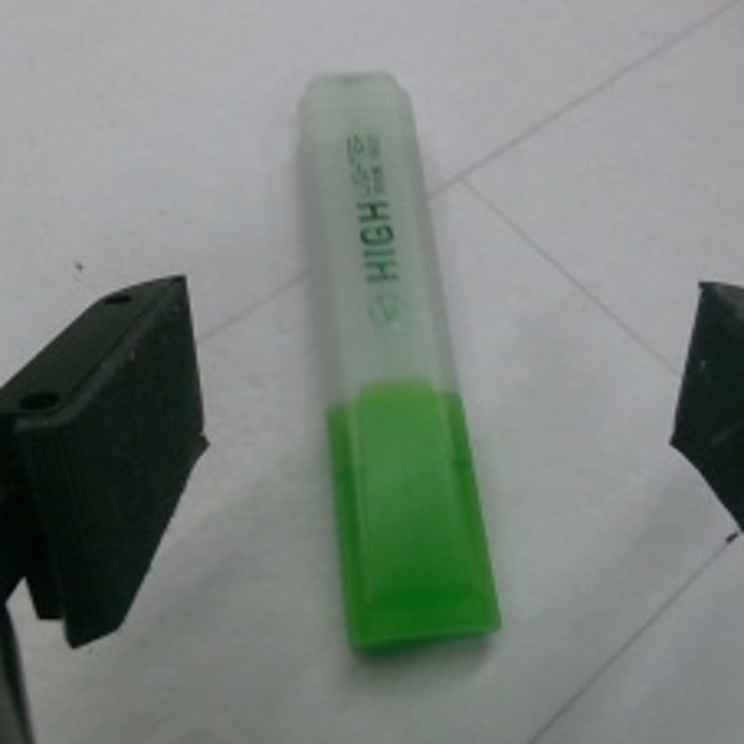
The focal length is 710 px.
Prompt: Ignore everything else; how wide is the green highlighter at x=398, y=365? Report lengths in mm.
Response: 24 mm

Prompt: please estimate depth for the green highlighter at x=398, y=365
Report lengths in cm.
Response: 12.7 cm

